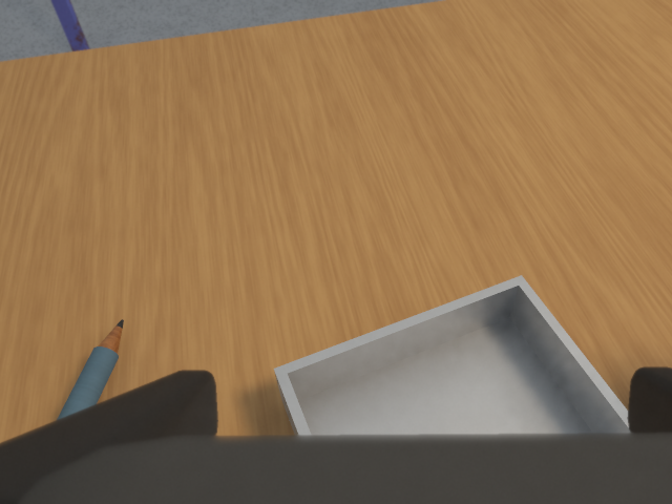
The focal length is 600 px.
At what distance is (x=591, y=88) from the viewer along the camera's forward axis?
0.391m

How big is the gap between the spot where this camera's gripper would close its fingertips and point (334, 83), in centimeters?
33.7

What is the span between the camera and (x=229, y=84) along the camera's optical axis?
41.4 centimetres

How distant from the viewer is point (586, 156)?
0.347m

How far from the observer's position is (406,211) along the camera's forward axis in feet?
1.066

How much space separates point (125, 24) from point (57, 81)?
72.04 inches

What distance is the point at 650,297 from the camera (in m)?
0.279

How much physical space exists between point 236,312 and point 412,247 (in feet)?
0.310

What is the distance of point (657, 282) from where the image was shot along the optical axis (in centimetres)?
28.4

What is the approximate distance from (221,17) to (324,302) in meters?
1.996

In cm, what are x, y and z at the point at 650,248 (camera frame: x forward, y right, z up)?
(29.8, 16.1, 0.2)

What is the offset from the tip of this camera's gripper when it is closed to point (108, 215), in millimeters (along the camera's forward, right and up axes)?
(231, -140, 46)

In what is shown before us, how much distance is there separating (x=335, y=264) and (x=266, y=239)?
4.1 cm

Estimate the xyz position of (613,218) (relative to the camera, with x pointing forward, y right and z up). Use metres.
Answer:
(0.313, 0.149, 0.018)

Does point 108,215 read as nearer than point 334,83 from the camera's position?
Yes

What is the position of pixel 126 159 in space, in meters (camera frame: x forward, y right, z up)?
(0.366, -0.126, 0.056)

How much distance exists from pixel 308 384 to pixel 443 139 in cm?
18.9

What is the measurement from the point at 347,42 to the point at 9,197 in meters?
0.250

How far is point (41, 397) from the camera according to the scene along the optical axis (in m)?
0.263

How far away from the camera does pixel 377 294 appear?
0.289m

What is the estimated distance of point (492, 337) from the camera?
266 mm
